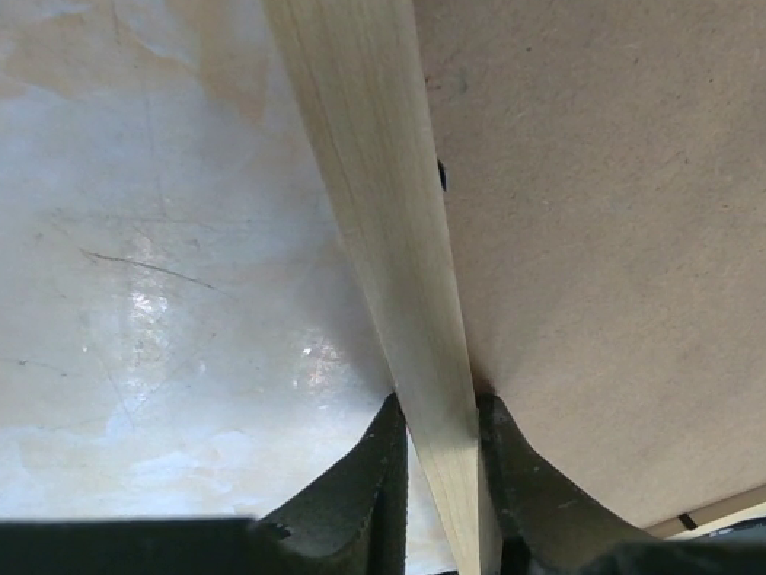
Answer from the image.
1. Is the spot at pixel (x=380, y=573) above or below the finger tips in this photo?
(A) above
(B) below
B
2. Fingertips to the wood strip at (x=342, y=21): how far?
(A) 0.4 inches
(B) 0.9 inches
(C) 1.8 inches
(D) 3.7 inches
D
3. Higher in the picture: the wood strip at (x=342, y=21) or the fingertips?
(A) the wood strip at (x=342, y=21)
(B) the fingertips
A
